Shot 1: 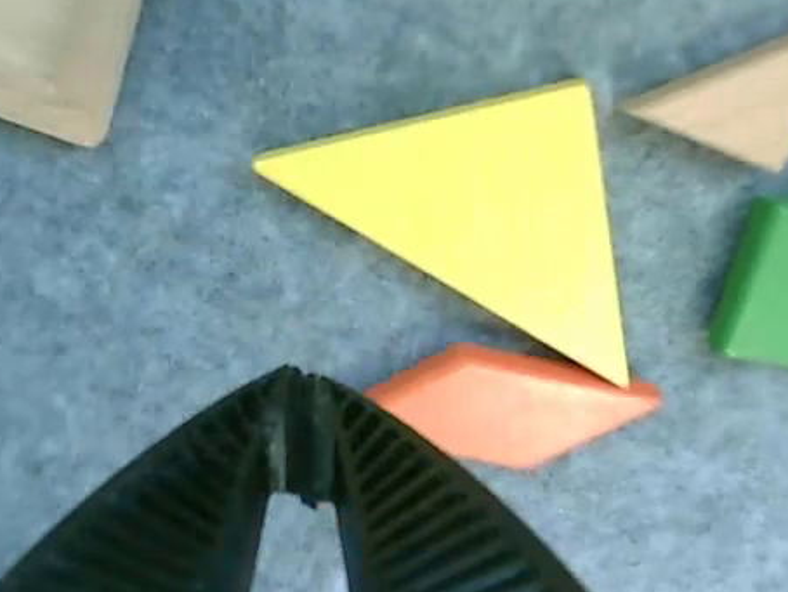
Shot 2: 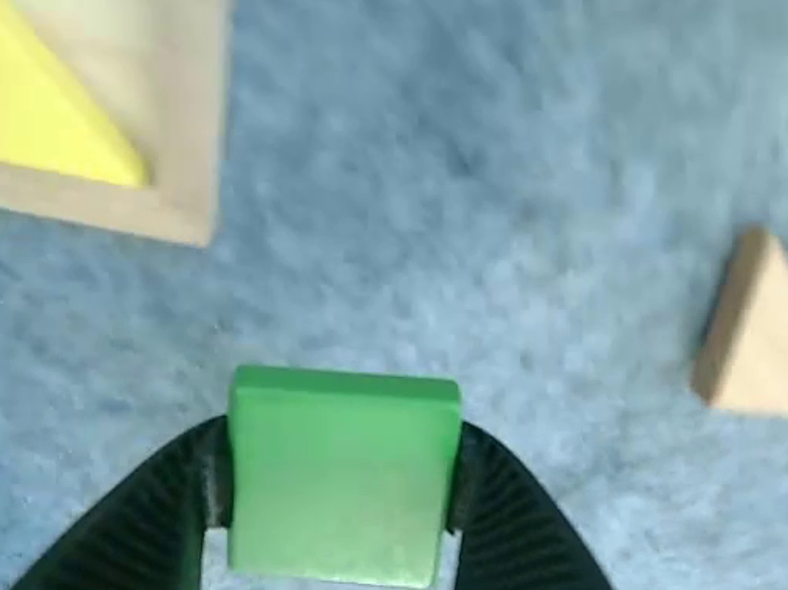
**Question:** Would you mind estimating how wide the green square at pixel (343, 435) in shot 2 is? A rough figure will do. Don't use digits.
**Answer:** Thirty-nine millimetres

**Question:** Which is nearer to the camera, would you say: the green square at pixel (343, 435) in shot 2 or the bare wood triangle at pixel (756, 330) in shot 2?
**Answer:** The green square

